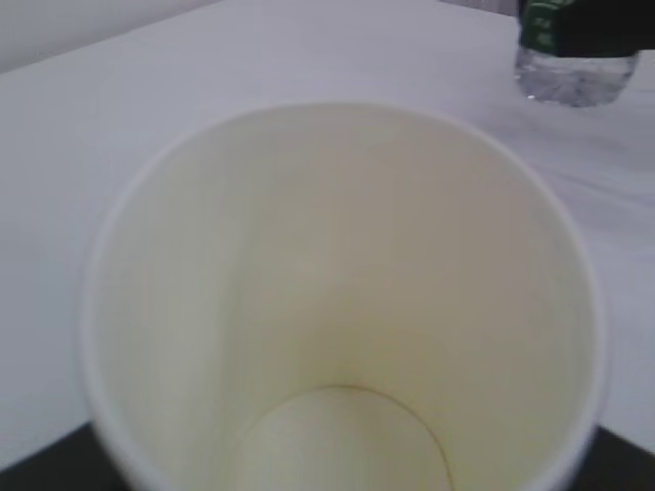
In this image, is the surface at (x=15, y=38) over 60 centimeters away from the camera? Write 1 for yes and 0 for no. 0
The surface at (x=282, y=70) — depth? No need to be exact. ~44 centimeters
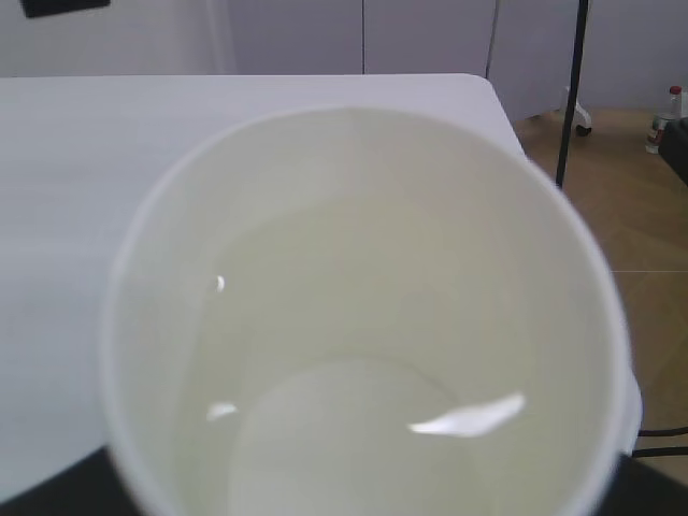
In this image, is the bottle located at (x=668, y=106) over 80 centimeters away from the camera? Write 1 for yes and 0 for no. 1
The surface at (x=325, y=92) — depth? No need to be exact. ~50 centimeters
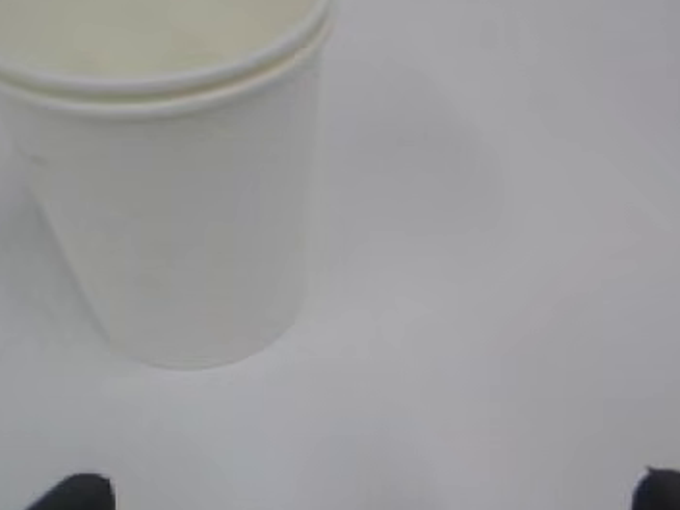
In this image, is the cup located at (x=156, y=131) over 40 centimeters away from the camera? Write 1 for yes and 0 for no. 0
The surface at (x=677, y=101) — depth? No need to be exact. ~30 centimeters
